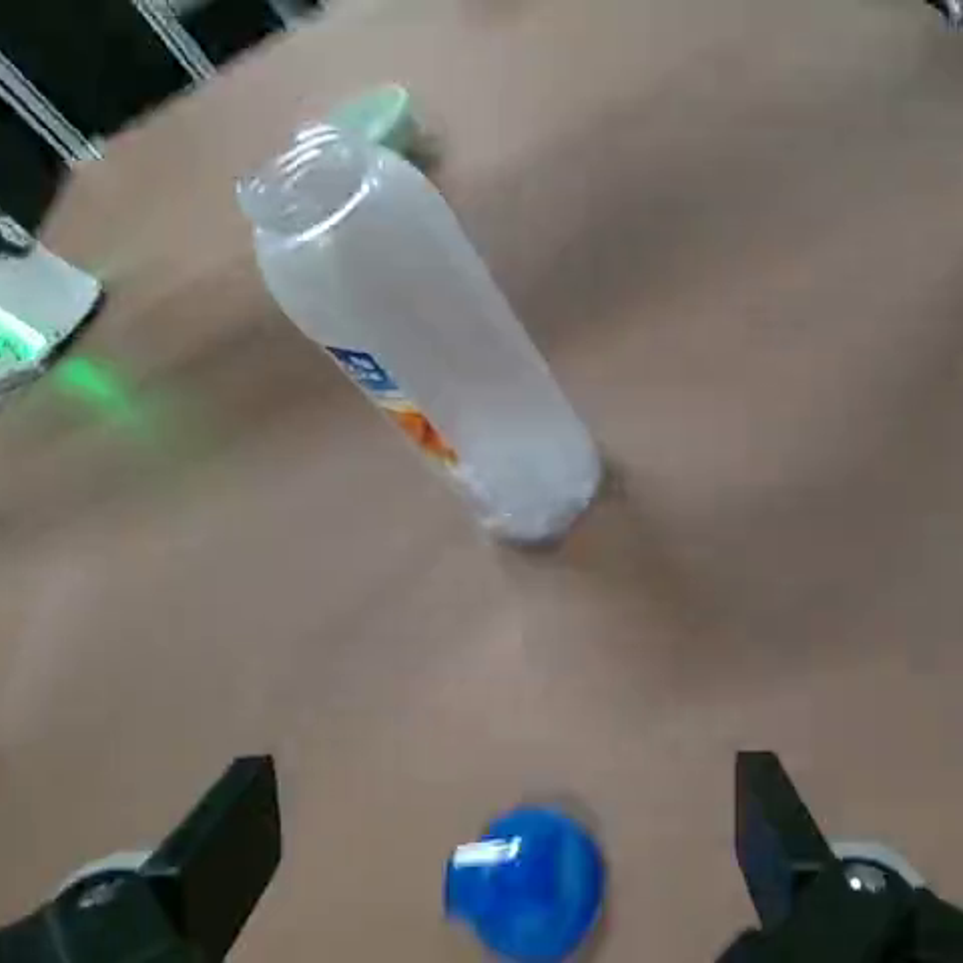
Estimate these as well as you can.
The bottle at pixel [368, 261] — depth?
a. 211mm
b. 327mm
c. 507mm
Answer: b
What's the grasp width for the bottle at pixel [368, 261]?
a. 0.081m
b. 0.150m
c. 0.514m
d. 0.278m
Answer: a
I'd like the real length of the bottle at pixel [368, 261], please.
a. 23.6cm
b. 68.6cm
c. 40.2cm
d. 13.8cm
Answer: a
